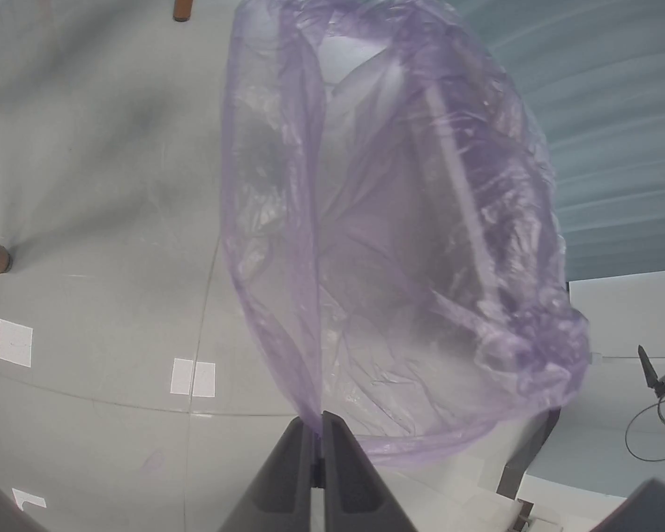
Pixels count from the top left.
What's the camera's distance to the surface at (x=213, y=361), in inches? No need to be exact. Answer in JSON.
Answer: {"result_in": 9}
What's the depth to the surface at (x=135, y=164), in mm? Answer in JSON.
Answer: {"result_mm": 208}
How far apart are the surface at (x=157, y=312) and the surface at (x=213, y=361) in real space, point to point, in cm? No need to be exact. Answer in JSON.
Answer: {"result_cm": 8}
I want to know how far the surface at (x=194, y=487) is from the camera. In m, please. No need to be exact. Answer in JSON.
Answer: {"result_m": 0.18}
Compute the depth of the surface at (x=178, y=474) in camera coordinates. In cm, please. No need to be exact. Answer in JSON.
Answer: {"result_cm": 18}
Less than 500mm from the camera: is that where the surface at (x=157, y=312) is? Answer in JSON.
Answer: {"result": true}
